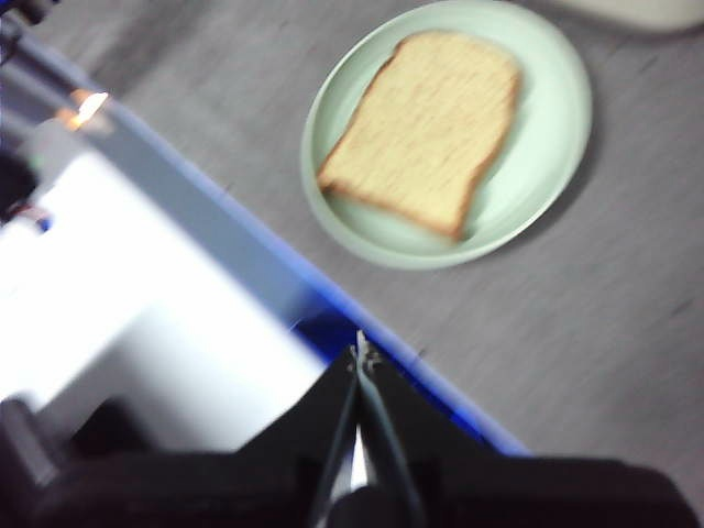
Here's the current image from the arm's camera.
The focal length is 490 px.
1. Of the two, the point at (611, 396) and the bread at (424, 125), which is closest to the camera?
the point at (611, 396)
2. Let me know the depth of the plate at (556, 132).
13.5 in
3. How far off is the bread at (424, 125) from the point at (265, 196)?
5.6 in
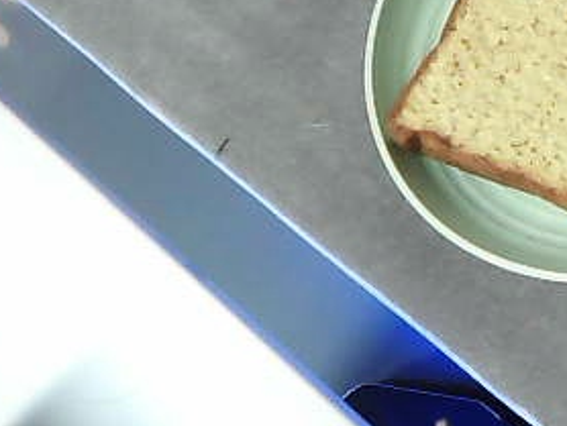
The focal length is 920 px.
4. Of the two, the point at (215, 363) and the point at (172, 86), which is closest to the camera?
the point at (215, 363)
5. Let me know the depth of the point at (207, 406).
15.6 in
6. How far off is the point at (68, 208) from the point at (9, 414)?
3.9 in
